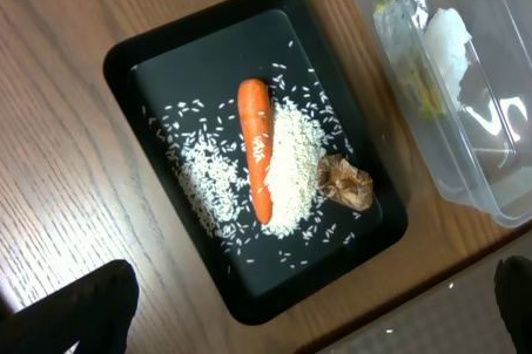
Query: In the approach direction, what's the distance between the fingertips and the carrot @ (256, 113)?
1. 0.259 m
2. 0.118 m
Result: 1
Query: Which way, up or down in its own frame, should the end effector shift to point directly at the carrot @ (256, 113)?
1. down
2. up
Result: 1
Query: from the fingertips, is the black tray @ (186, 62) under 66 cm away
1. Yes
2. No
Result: 1
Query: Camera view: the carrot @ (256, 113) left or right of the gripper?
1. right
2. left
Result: 2
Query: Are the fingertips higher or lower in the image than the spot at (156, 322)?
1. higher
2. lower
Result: 1
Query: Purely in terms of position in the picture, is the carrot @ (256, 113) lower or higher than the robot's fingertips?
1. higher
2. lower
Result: 1
